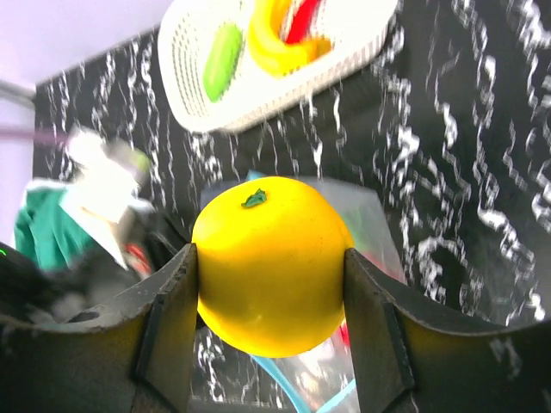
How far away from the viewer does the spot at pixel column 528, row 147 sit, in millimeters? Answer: Approximately 390 millimeters.
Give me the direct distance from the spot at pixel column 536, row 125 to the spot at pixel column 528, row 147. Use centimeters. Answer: That's roughly 2.8 centimeters.
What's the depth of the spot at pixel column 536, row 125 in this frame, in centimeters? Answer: The camera is 38.9 centimeters from the spot at pixel column 536, row 125.
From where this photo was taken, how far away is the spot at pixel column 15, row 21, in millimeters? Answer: Close to 649 millimeters.
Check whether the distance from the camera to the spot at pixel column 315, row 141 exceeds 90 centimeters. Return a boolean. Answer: false
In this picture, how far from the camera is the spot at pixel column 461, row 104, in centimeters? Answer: 42.5 centimeters from the camera.
